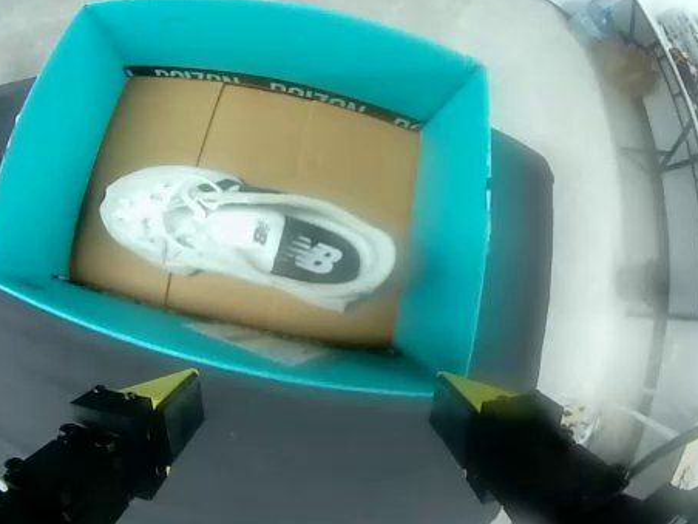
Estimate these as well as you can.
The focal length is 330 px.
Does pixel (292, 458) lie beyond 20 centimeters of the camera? Yes
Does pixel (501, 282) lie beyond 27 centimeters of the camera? Yes
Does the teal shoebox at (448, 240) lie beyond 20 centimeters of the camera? Yes
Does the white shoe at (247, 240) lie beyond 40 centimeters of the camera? No
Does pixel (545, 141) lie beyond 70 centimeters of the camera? No
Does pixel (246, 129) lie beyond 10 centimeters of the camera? Yes
